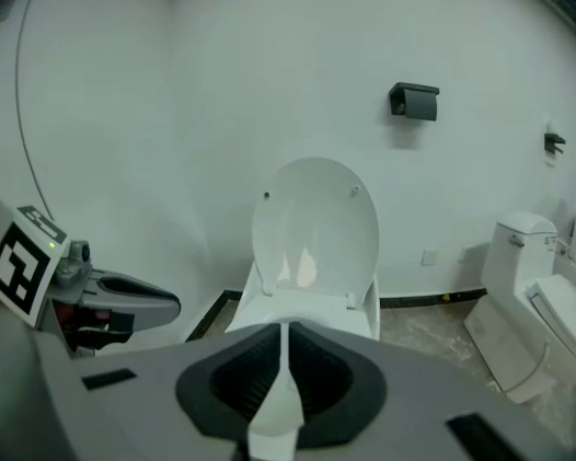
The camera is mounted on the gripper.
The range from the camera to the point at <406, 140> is 0.56m.
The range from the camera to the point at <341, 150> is 0.64m.
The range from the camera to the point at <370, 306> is 0.39m.
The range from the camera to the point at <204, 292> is 0.93m.
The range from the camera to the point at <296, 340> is 0.09m.
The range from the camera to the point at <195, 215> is 0.89m.
